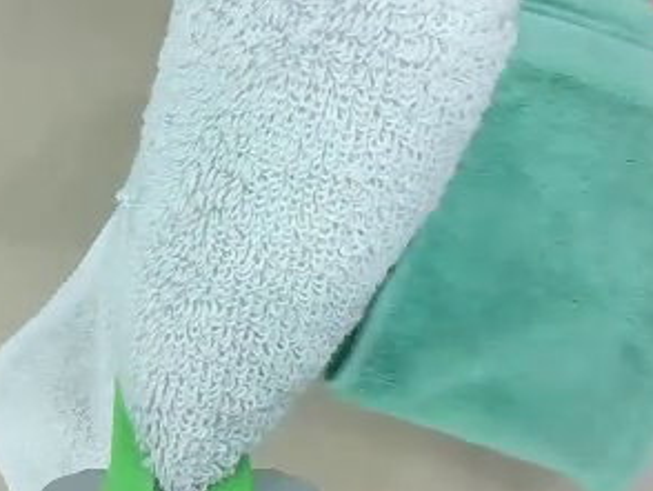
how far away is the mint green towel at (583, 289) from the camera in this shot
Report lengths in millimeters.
308

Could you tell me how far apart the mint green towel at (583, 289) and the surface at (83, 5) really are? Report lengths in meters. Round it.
0.23

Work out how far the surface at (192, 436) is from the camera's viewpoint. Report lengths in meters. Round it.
0.13

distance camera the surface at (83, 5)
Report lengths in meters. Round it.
0.31

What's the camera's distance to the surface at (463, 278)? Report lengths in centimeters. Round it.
31

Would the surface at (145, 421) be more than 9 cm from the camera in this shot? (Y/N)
Y.

